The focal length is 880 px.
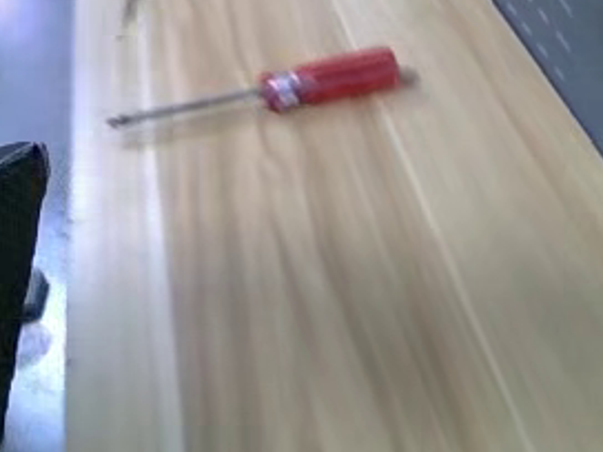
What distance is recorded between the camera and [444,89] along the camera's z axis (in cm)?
51.5

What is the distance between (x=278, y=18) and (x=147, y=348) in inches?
10.63

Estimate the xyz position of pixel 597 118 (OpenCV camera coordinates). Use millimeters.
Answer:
(154, -57, 459)

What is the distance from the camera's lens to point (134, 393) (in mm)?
402

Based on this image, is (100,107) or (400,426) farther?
(100,107)

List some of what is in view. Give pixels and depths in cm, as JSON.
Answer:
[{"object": "red screwdriver", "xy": [264, 91], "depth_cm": 52.5}]

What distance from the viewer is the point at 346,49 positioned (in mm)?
554

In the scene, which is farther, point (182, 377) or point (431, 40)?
point (431, 40)

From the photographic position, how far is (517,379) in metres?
0.380

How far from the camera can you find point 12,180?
0.091m

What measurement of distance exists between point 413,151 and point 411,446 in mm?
174

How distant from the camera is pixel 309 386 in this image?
1.283 feet

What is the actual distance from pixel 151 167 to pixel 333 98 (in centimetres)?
11.5

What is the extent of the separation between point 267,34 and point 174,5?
0.088 meters

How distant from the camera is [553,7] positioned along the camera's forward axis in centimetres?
47.6

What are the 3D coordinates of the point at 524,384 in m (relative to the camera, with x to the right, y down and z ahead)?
(0.092, 0.064, 0.378)

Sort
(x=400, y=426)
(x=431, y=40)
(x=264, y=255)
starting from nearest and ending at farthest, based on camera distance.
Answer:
1. (x=400, y=426)
2. (x=264, y=255)
3. (x=431, y=40)

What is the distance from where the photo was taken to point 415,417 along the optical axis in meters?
0.374
